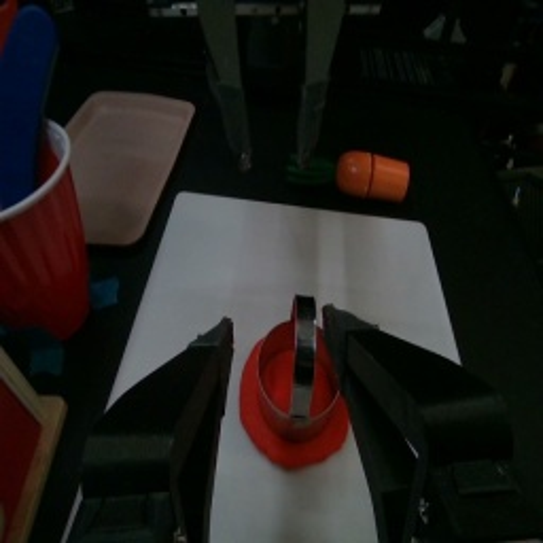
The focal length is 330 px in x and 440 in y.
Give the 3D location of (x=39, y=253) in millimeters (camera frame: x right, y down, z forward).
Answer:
(-142, -9, 201)

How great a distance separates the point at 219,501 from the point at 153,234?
7.75 inches

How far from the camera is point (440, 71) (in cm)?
52.1

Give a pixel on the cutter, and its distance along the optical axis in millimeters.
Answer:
[308, 357], 170 millimeters

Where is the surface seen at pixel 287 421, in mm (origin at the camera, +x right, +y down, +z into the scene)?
(9, 67, 198)

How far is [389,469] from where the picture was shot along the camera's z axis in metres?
0.104

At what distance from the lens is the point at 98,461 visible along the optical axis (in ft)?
0.227

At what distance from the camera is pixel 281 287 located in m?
0.292

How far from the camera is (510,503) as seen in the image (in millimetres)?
66

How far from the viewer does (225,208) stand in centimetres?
34.3

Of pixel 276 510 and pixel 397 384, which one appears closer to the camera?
pixel 397 384

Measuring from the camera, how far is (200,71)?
0.497 meters

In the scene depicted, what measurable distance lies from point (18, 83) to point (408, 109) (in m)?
0.456

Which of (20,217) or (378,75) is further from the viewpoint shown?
(378,75)

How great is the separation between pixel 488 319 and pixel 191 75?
454 millimetres

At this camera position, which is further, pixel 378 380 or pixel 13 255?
pixel 13 255

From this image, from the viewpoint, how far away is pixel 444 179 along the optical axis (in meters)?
0.388

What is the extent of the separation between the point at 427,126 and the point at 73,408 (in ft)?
1.553
